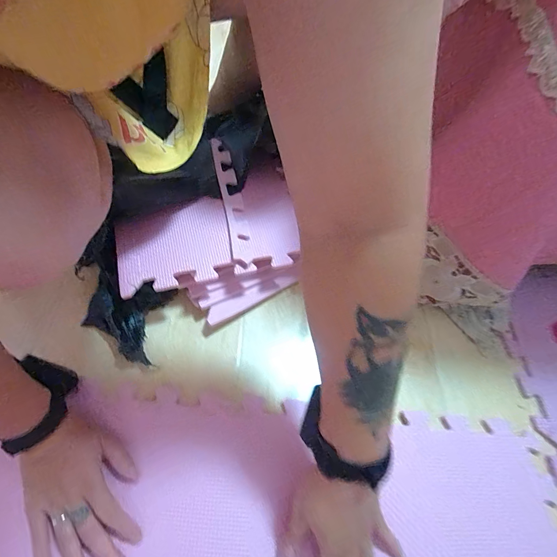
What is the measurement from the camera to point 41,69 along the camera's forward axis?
0.659 feet

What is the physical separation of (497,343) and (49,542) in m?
0.648

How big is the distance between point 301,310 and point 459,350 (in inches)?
9.77

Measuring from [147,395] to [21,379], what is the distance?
0.147 m

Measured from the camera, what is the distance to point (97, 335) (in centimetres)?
44.3

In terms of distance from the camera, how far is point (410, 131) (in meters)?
0.203

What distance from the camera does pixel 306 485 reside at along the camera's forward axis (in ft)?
1.053

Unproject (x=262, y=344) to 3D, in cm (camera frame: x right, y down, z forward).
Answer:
(-2.8, 10.1, 48.6)

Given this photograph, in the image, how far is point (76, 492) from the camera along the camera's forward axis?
12.46 inches

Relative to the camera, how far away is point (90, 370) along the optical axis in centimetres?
40.8

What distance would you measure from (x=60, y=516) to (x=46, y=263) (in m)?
0.266

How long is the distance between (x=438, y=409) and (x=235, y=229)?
1.263ft

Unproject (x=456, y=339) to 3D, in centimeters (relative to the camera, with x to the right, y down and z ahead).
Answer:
(27.5, 9.7, 53.2)

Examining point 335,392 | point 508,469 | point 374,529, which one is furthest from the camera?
point 508,469

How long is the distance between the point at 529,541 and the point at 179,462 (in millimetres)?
418

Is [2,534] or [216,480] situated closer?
[216,480]

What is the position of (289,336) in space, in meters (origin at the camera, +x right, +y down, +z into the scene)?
(0.013, 0.091, 0.499)

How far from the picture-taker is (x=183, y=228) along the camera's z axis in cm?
48.5

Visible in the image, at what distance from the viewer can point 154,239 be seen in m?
0.465

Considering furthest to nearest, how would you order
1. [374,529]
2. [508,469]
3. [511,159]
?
[508,469]
[511,159]
[374,529]

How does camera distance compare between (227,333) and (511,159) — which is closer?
(511,159)

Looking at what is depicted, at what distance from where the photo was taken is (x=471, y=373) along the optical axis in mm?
500

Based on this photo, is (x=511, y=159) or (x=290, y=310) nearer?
(x=511, y=159)
